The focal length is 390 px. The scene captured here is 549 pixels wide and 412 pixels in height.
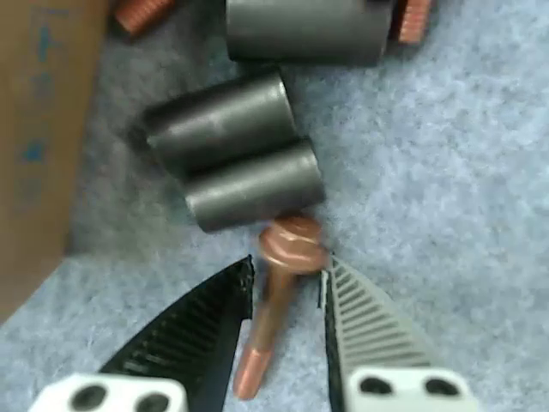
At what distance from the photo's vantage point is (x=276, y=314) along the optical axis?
122 millimetres

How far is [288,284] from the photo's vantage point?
0.383 feet

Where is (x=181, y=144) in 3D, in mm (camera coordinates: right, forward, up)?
(-22, 94, 15)

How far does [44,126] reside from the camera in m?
0.081

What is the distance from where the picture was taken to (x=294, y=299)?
12.7 centimetres

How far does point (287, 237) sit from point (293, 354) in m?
0.054

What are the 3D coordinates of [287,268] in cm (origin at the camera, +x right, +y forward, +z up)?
(0.4, 10.7, -1.7)

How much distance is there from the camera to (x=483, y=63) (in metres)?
0.099

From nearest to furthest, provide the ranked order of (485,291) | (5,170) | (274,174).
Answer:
(5,170) < (274,174) < (485,291)

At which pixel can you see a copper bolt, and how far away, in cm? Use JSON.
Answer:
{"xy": [273, 313], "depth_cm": 12.2}

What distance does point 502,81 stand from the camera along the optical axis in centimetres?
10.0

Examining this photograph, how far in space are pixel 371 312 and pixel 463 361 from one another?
64mm

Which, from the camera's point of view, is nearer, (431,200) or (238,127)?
(238,127)

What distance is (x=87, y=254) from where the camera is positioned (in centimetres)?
12.3

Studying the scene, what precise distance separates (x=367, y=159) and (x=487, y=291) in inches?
2.37

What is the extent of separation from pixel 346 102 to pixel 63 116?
0.228ft

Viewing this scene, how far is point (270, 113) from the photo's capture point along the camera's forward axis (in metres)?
0.091

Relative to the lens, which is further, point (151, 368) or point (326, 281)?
point (326, 281)
